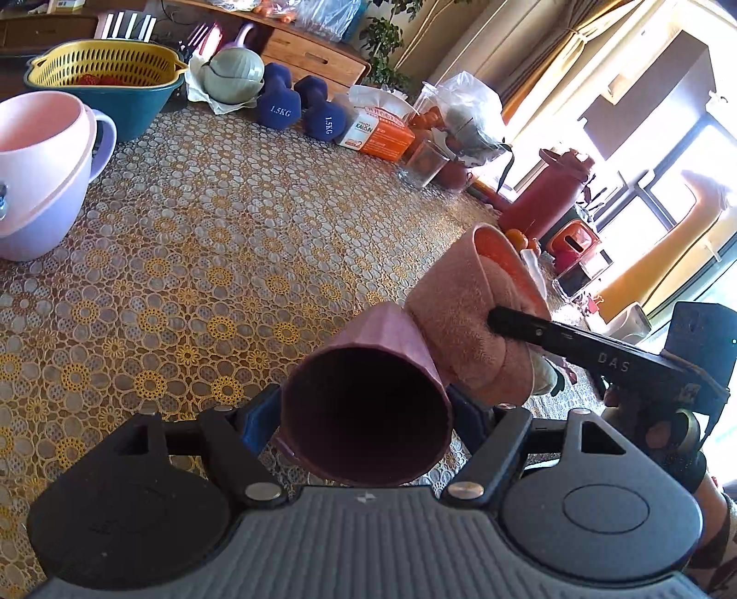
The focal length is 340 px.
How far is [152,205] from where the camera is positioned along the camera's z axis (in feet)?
0.806

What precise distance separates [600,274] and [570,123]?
149.8cm

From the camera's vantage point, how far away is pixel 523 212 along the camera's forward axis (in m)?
0.662

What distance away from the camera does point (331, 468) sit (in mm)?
127

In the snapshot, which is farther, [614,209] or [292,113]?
[614,209]

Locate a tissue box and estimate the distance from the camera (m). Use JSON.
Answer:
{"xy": [377, 133], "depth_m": 0.509}

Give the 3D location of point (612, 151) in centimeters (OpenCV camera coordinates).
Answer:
(182.0, -113.9, 184.8)

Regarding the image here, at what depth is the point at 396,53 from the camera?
1.492 meters

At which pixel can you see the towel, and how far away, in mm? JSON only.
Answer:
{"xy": [465, 313], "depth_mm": 228}

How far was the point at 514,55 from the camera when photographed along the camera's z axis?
132.5 centimetres

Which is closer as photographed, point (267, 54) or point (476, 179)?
point (476, 179)

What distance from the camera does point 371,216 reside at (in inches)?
16.75

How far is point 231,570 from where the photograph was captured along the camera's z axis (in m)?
0.037

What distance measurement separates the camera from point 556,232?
2.442ft

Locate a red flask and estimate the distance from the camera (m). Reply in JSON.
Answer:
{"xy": [548, 193], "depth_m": 0.624}

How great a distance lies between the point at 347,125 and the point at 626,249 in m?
2.998

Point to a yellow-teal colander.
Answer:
(106, 78)

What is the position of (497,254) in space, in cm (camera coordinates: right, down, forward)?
(10.7, -4.3, 26.2)

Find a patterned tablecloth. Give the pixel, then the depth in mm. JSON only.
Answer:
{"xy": [207, 239], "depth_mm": 260}

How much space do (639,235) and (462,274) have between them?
314.3 cm

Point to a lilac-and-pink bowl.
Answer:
(41, 166)

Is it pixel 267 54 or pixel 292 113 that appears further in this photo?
pixel 267 54

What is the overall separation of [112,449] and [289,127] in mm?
506
